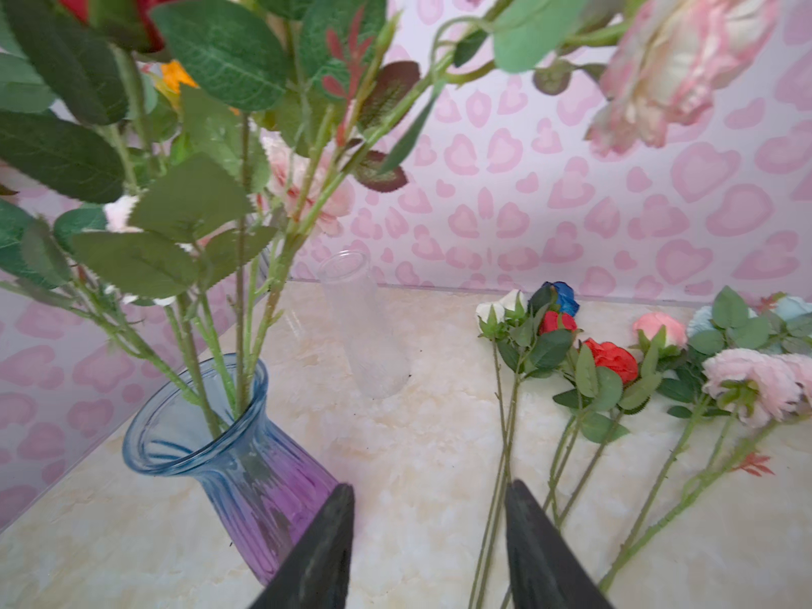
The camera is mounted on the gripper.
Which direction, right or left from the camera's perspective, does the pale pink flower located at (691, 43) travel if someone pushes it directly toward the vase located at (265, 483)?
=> left
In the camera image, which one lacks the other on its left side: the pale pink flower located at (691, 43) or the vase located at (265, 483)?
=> the vase
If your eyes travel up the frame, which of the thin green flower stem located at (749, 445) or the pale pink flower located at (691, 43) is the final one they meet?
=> the pale pink flower
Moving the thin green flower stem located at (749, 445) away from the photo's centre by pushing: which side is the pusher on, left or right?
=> left
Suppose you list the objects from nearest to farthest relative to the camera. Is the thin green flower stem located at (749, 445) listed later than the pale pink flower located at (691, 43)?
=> yes
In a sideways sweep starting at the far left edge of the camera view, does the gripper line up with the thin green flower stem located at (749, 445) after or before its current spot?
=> after
